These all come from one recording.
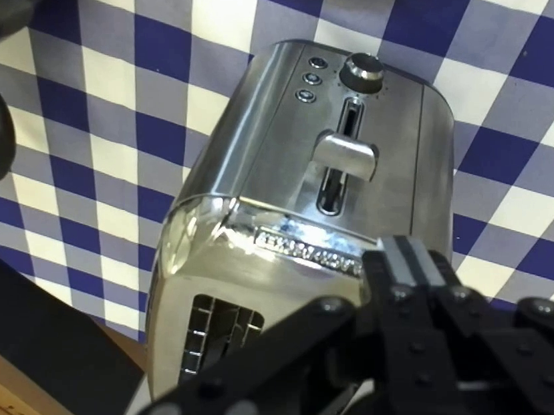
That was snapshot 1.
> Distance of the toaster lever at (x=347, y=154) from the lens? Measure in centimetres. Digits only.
22.2
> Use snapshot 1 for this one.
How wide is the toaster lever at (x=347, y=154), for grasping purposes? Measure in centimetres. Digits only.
1.5
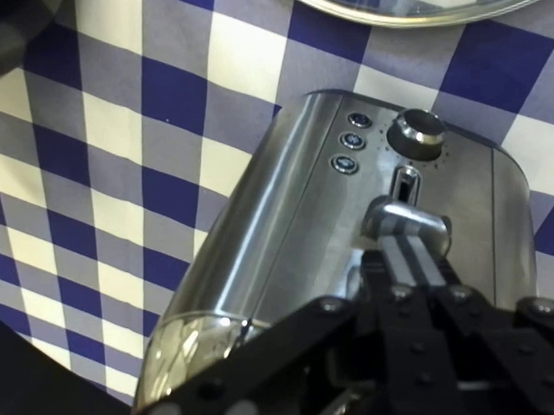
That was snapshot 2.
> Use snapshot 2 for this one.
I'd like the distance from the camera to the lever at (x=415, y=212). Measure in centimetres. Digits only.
18.5
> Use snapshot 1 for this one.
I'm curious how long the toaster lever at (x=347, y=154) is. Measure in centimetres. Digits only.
2.9
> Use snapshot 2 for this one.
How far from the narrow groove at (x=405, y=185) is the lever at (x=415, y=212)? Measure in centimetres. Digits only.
3.3
